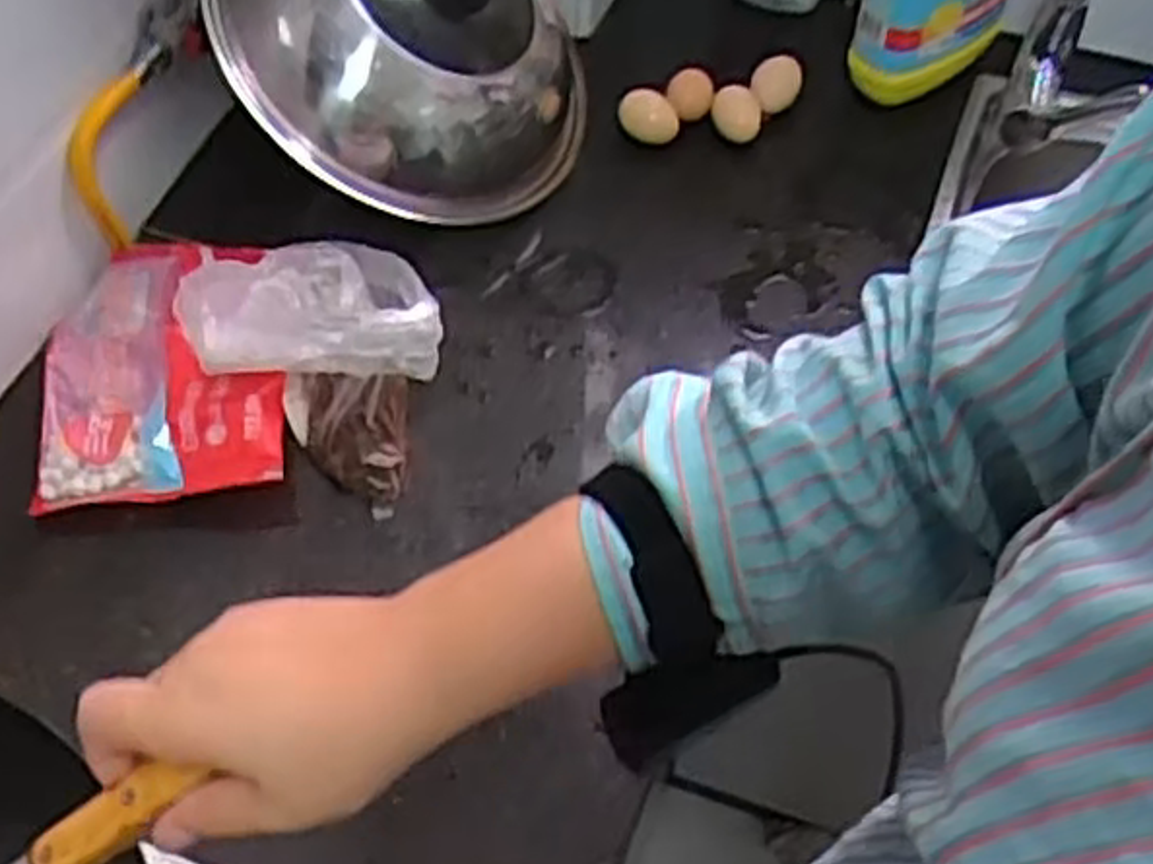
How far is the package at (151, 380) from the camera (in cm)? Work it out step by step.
Edge pixels: (153, 244), (153, 505)
Real size ≈ 19.0 cm
Apparent size = 505 − 244 = 261 px
Focal length ≈ 1270 px
Distance = focal length × real size / apparent size = 1270 × 19.0 / 261 = 92.5 cm
